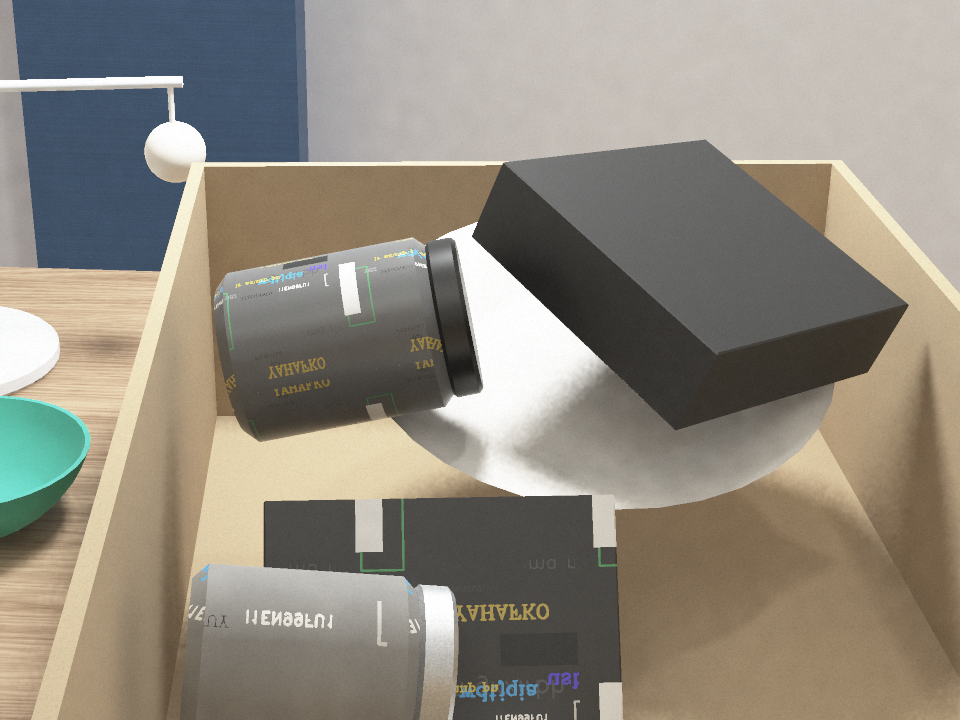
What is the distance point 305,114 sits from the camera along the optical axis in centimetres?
280.4

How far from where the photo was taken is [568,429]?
86.8 cm

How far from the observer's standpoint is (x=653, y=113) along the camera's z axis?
302.9 cm

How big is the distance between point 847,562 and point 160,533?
383 mm

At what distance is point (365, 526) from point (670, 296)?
0.581 feet

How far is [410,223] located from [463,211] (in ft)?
0.110

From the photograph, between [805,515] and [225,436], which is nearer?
[805,515]

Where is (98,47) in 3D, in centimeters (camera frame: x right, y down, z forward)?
(-61.2, -50.1, 268.6)

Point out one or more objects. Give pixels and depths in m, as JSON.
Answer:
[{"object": "ball", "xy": [174, 151], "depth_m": 1.078}, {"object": "box", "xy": [686, 276], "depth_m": 0.799}]

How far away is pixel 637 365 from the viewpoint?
30.92 inches

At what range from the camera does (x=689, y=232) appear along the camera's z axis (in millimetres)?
837

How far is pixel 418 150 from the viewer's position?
304.6 cm

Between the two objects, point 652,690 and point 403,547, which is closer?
point 403,547

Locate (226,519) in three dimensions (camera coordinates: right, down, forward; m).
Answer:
(-0.144, 0.091, 0.954)

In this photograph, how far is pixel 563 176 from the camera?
2.744ft

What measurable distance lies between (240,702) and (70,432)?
0.393 meters

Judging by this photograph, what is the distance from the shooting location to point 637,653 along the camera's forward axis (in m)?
0.838

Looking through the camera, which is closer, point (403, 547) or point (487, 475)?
point (403, 547)
